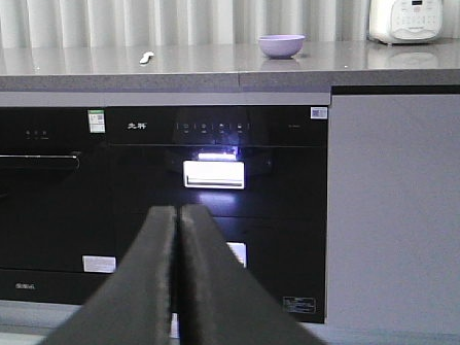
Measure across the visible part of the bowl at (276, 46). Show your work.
True size ≈ 11.7 cm
Edge pixels: (259, 46), (302, 46)
Apparent size = 302 − 259 = 43 px
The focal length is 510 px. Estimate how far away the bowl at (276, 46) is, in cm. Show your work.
Distance = focal length × true size / apparent size = 510 × 11.7 / 43 = 138.8 cm
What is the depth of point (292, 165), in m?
1.335
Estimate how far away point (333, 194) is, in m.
1.334
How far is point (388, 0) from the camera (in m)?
1.598
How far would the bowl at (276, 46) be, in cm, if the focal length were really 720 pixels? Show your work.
Distance = focal length × true size / apparent size = 720 × 11.7 / 43 = 195.9 cm
